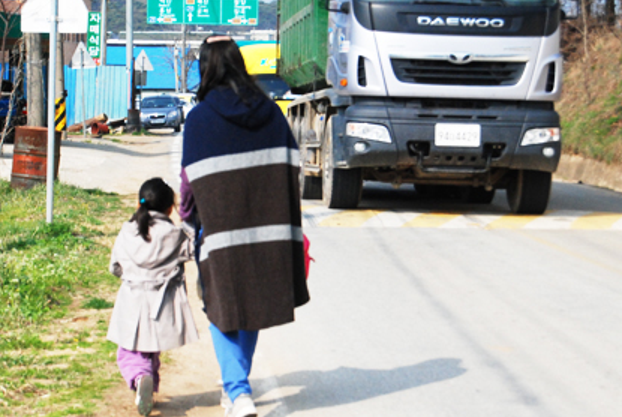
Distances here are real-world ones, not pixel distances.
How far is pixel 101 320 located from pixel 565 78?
23.4 meters

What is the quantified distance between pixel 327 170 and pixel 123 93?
114 feet

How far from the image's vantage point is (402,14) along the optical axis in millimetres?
11892

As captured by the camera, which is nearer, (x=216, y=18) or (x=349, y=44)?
(x=349, y=44)

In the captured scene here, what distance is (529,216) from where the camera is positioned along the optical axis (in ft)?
43.5

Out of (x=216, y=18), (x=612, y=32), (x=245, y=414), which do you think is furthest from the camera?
(x=216, y=18)

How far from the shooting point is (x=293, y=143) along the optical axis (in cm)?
482

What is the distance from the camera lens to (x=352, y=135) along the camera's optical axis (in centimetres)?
1215

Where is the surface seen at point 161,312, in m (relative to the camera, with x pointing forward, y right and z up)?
(4.95, -0.71, -0.50)

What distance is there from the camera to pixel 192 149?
4651 millimetres

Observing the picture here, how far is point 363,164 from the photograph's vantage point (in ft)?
40.3

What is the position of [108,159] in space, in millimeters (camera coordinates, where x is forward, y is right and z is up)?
(22279, -4357, 1049)

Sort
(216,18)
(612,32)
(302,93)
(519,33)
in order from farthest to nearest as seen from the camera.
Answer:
(216,18) → (612,32) → (302,93) → (519,33)

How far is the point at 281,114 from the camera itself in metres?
4.79

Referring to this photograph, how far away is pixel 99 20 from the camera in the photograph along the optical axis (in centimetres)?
3656

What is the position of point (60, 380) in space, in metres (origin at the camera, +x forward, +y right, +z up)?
(5.59, -1.35, -0.92)

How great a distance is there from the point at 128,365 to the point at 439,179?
857 centimetres

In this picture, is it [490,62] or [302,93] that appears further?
[302,93]

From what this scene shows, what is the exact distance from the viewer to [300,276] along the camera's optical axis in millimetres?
4916

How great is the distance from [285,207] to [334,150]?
776cm

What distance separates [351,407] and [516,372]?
3.81 feet

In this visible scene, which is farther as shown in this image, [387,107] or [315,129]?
[315,129]

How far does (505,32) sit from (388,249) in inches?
129
